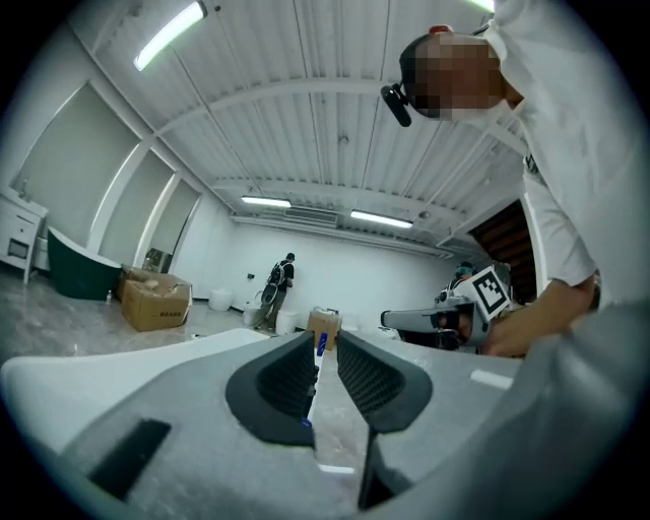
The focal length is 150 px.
Which one is more in the foreground, the spot at 302,324 or the spot at 408,168?
The spot at 408,168.
Which one is more in the foreground, the spot at 300,281 or the spot at 352,137?
The spot at 352,137.
Which one is more in the foreground, the spot at 372,261 or the spot at 322,212?
The spot at 322,212.
What depth would a depth sensor at the camera report for the spot at 385,309? I need it in feet.
11.8 ft.
How long would a straight line from the spot at 385,309 to the spot at 352,137 be? I need it in feet.
12.0 ft.
